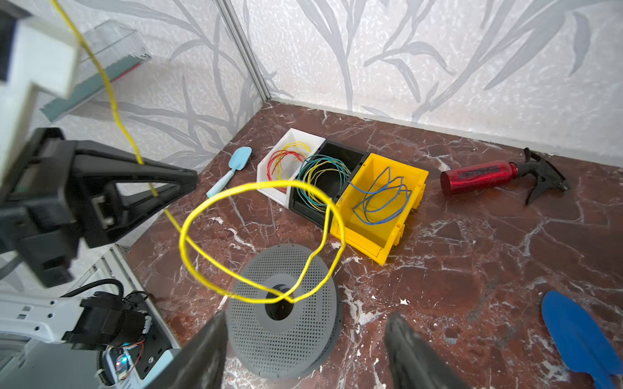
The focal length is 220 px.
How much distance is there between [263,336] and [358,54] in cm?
64.2

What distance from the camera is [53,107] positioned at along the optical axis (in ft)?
1.471

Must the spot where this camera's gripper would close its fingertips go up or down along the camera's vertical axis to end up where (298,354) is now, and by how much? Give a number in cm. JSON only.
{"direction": "down", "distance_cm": 17.1}

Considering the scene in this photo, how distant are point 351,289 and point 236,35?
829 mm

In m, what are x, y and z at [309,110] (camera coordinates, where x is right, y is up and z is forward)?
(0.021, 0.279, 0.766)

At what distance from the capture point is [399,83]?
22.31 inches

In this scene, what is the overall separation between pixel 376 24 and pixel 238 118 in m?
0.576

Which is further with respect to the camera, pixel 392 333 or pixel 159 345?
pixel 159 345

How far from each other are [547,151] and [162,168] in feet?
2.247

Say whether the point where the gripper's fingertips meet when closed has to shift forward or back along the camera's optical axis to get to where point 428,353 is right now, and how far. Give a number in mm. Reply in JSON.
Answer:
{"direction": "back", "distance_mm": 29}

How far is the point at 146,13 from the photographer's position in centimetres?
57.6

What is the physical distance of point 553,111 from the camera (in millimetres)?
427

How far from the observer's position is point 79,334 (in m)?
0.368

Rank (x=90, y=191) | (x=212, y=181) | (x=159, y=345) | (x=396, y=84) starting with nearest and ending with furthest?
1. (x=90, y=191)
2. (x=159, y=345)
3. (x=396, y=84)
4. (x=212, y=181)

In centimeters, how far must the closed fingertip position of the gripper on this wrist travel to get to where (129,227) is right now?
17.0

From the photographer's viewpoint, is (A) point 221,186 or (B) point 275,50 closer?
(A) point 221,186

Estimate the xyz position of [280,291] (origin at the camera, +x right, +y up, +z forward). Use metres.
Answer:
(-0.043, -0.166, 0.408)

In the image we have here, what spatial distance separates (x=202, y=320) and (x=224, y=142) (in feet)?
1.987

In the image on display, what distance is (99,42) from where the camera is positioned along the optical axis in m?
0.496

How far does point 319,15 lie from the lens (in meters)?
0.562

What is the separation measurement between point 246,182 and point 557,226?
680 millimetres

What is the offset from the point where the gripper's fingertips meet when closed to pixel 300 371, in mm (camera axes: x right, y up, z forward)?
(-3, -186, 221)

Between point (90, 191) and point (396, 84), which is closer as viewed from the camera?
point (90, 191)

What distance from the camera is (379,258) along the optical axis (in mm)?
397

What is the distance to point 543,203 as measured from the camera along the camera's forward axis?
39.8cm

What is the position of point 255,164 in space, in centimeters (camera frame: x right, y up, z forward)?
(-15.2, 9.4, 69.7)

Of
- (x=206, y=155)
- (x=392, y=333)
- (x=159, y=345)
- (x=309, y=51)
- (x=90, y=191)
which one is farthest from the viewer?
(x=206, y=155)
